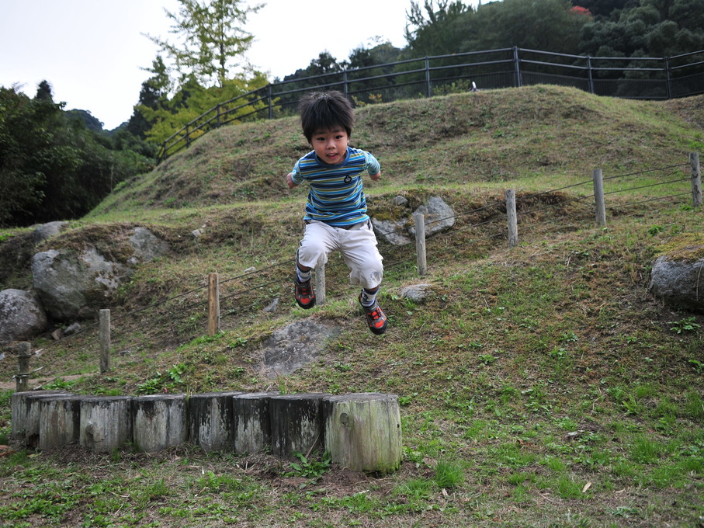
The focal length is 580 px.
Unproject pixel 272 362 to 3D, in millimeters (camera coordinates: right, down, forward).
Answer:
(-1215, 1507, 8870)

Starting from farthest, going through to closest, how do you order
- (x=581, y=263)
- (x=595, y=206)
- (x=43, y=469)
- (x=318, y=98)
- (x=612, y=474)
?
(x=595, y=206) > (x=581, y=263) > (x=43, y=469) > (x=612, y=474) > (x=318, y=98)

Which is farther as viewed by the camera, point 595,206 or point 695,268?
point 595,206

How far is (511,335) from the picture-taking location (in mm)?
8378

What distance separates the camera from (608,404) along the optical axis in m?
6.78

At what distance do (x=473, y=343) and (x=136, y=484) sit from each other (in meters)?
4.86

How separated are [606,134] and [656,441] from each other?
13.5 meters

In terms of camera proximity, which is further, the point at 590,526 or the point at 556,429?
the point at 556,429

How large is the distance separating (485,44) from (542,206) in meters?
20.0

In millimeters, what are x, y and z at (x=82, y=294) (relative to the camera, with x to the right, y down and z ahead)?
(-6016, 685, 12918)

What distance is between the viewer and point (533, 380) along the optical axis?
294 inches

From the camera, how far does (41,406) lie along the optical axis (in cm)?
715

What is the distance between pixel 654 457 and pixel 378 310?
10.4 feet

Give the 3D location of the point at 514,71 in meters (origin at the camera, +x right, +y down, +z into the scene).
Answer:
(6.16, -7.29, 21.83)

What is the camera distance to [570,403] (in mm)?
6901

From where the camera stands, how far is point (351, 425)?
17.4ft

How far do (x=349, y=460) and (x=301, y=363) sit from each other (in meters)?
3.46

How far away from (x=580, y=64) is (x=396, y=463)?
26356 millimetres

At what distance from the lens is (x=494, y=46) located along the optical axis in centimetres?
2941

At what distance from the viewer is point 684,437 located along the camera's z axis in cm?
593

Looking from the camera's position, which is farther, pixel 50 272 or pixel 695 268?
pixel 50 272

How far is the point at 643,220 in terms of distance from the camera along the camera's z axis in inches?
428

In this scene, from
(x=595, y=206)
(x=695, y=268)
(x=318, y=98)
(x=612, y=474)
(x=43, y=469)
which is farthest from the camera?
(x=595, y=206)
